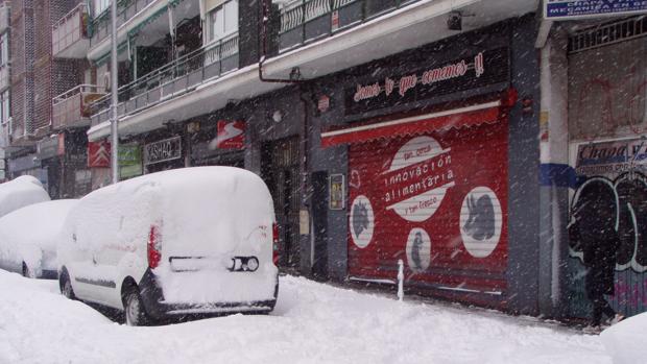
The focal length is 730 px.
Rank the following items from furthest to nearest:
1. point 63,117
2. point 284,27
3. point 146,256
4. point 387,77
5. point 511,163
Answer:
point 63,117 > point 284,27 > point 387,77 > point 511,163 > point 146,256

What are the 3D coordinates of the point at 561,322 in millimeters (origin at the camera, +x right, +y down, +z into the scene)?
(3171, 1874, 9680)

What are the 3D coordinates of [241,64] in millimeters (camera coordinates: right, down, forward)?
(-1980, -2851, 17594)

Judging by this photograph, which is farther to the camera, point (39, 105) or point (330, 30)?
point (39, 105)

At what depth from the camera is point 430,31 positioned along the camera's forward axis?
11602 mm

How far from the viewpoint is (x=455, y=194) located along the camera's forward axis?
471 inches

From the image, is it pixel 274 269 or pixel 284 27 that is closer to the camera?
pixel 274 269

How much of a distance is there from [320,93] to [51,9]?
82.9ft

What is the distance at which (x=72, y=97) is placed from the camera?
30.4 metres

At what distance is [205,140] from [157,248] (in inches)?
493

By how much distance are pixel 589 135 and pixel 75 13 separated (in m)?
25.9

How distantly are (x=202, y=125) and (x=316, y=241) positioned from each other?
688 centimetres

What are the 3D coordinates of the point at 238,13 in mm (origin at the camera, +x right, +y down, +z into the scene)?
(-2116, -4206, 18109)

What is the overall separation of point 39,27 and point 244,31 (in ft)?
79.5

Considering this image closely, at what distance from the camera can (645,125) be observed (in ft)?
29.7

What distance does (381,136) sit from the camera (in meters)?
13.0

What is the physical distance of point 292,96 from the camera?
1645 centimetres

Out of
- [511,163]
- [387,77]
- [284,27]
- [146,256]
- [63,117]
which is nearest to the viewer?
[146,256]

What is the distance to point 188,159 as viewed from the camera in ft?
71.5

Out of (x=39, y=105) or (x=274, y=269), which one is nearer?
(x=274, y=269)

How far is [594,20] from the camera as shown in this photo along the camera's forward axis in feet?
30.9

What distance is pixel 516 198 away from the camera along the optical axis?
35.0 feet

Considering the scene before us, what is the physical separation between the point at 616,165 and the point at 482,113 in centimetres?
216
